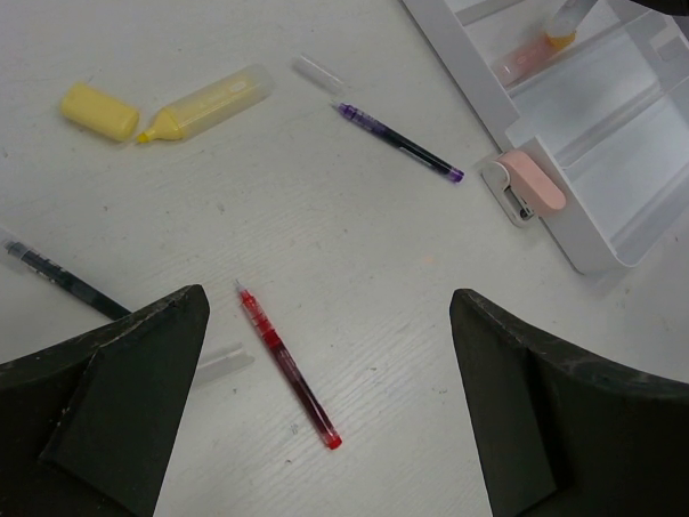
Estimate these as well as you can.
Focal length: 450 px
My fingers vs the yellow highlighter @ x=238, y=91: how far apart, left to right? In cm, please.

Should be 7.1cm to the left.

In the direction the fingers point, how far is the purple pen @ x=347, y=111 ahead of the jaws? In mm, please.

That'd be 219mm.

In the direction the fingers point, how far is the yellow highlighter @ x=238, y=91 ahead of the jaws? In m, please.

Estimated 0.208m.

